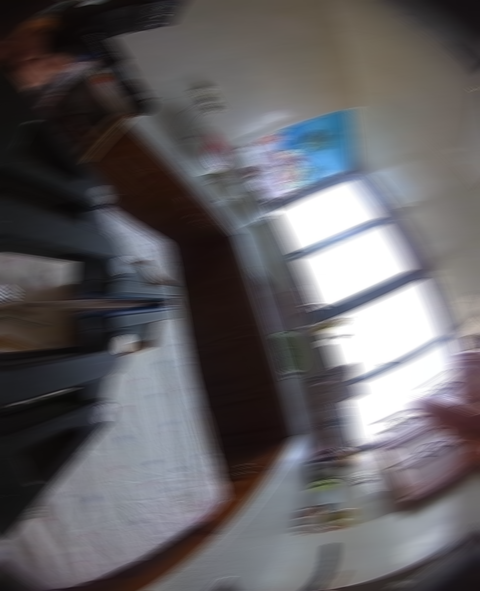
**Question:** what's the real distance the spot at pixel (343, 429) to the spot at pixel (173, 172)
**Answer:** 2.05 metres

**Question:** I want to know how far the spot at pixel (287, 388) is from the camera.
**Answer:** 1.22 metres

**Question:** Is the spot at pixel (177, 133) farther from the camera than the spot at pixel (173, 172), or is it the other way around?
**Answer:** the spot at pixel (177, 133)

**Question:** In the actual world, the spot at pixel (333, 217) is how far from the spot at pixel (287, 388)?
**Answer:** 1.84 metres

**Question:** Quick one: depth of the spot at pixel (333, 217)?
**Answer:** 2.12 metres

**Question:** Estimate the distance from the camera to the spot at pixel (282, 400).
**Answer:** 1.20 metres

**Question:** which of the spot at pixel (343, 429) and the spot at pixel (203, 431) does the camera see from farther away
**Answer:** the spot at pixel (343, 429)

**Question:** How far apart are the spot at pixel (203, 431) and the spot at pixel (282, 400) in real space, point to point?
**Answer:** 0.83 metres

